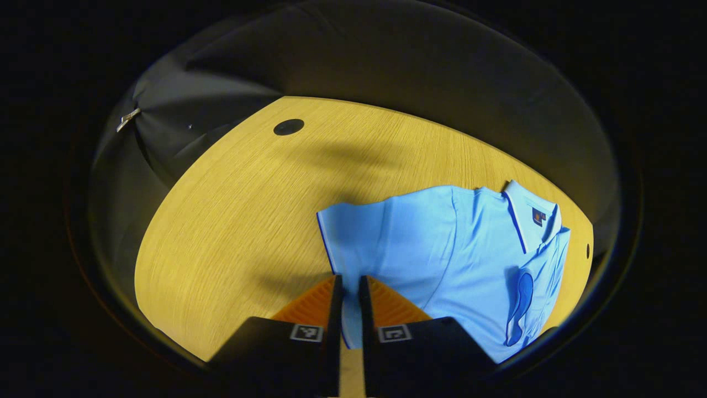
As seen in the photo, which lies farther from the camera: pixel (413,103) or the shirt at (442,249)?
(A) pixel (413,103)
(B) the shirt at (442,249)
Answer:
(A)
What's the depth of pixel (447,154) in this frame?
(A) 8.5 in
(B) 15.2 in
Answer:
(A)
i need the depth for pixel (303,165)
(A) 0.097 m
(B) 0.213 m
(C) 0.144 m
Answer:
(B)
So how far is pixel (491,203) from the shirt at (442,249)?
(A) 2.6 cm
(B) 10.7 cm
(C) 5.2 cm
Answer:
(B)
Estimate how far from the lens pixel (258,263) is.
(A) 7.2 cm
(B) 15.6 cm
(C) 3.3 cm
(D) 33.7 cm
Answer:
(B)
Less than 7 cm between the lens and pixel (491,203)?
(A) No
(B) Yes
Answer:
(A)
